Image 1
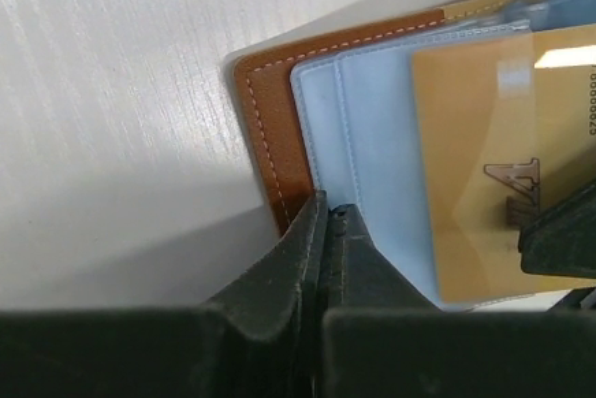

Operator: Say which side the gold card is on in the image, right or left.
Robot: Right.
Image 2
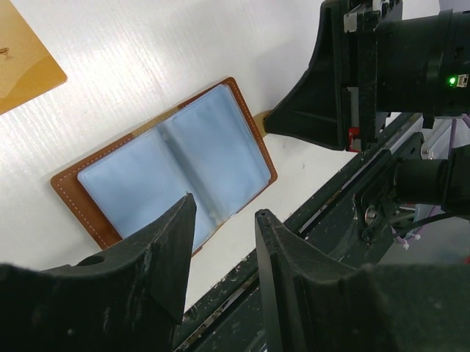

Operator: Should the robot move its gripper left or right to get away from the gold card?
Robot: Right.
